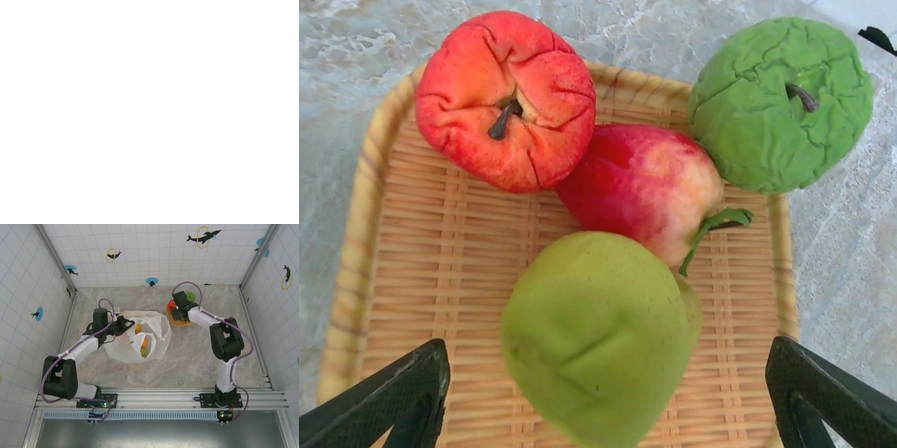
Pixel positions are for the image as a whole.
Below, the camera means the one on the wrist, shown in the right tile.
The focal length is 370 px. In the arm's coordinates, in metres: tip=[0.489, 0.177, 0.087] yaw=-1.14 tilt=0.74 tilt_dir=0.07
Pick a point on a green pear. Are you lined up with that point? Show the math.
Green pear: pixel (598, 341)
Where the gripper would land, going straight down: (602, 355)
Error right in the picture ≈ -0.001 m
Error up in the picture ≈ 0.004 m
Picture right, in the arm's axes = (cos(yaw), sin(yaw)) = (cos(-1.14), sin(-1.14)) = (0.418, -0.909)
Picture up, in the arm's axes = (-sin(yaw), cos(yaw)) = (0.909, 0.418)
Move = error right · picture right + error up · picture up = -0.001 · (0.418, -0.909) + 0.004 · (0.909, 0.418) = (0.003, 0.003) m
New position = tip + move = (0.489, 0.177) + (0.003, 0.003) = (0.492, 0.180) m
Length of the move = √(0.003² + 0.003²) = 0.004 m
Lined up (within 0.02 m)? 0.004 < 0.02, so yes
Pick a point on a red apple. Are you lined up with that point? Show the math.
Red apple: pixel (509, 98)
Where the gripper would land, going straight down: (602, 355)
Error right in the picture ≈ -0.028 m
Error up in the picture ≈ 0.077 m
Picture right, in the arm's axes = (cos(yaw), sin(yaw)) = (cos(-1.14), sin(-1.14)) = (0.418, -0.909)
Picture up, in the arm's axes = (-sin(yaw), cos(yaw)) = (0.909, 0.418)
Move = error right · picture right + error up · picture up = -0.028 · (0.418, -0.909) + 0.077 · (0.909, 0.418) = (0.058, 0.058) m
New position = tip + move = (0.489, 0.177) + (0.058, 0.058) = (0.547, 0.235) m
Length of the move = √(0.058² + 0.058²) = 0.082 m
Lined up (within 0.02 m)? 0.082 ≥ 0.02, so no
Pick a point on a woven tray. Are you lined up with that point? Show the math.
Woven tray: pixel (384, 243)
Where the gripper would land, going straight down: (602, 355)
Error right in the picture ≈ -0.070 m
Error up in the picture ≈ 0.037 m
Picture right, in the arm's axes = (cos(yaw), sin(yaw)) = (cos(-1.14), sin(-1.14)) = (0.418, -0.909)
Picture up, in the arm's axes = (-sin(yaw), cos(yaw)) = (0.909, 0.418)
Move = error right · picture right + error up · picture up = -0.070 · (0.418, -0.909) + 0.037 · (0.909, 0.418) = (0.004, 0.079) m
New position = tip + move = (0.489, 0.177) + (0.004, 0.079) = (0.493, 0.256) m
Length of the move = √(0.004² + 0.079²) = 0.079 m
Lined up (within 0.02 m)? 0.079 ≥ 0.02, so no
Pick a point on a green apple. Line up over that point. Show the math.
Green apple: pixel (780, 98)
Where the gripper would land, going straight down: (602, 355)
Error right in the picture ≈ 0.065 m
Error up in the picture ≈ 0.087 m
Picture right, in the arm's axes = (cos(yaw), sin(yaw)) = (cos(-1.14), sin(-1.14)) = (0.418, -0.909)
Picture up, in the arm's axes = (-sin(yaw), cos(yaw)) = (0.909, 0.418)
Move = error right · picture right + error up · picture up = 0.065 · (0.418, -0.909) + 0.087 · (0.909, 0.418) = (0.106, -0.023) m
New position = tip + move = (0.489, 0.177) + (0.106, -0.023) = (0.595, 0.154) m
Length of the move = √(0.106² + (-0.023)²) = 0.108 m
Already lined up (within 0.02 m)? 0.108 ≥ 0.02, so no
